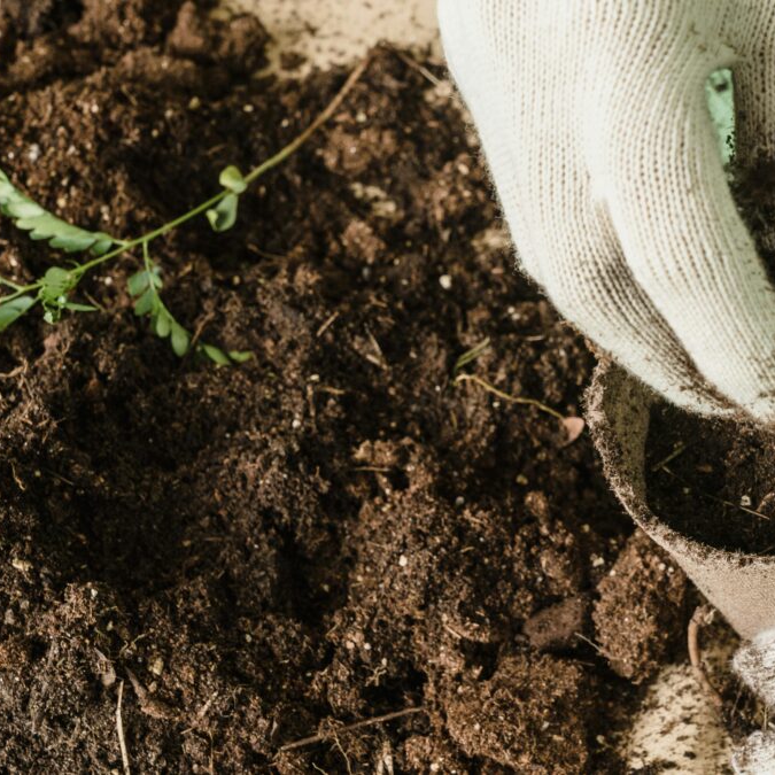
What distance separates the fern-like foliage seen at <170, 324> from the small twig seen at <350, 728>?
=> 9.2cm
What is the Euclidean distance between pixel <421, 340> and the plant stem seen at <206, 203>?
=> 5.4cm
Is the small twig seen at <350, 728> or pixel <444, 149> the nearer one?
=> the small twig seen at <350, 728>
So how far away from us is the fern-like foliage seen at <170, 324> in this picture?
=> 34.6cm
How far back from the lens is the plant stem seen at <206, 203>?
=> 35.5cm
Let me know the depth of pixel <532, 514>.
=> 34.2cm
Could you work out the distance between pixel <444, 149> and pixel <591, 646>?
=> 11.6cm
